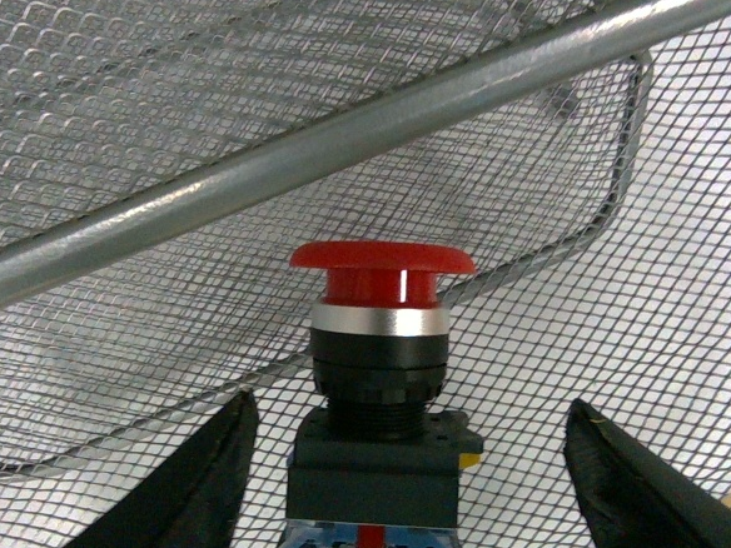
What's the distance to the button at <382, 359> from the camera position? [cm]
Its depth is about 9.6 cm.

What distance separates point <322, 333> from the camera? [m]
About 0.103 m.

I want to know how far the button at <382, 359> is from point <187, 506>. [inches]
roughly 1.7 in

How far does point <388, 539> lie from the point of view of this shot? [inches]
Roughly 3.7 in.

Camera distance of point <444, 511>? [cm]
Approximately 9.4 cm.

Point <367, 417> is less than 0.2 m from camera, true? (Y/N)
Y.

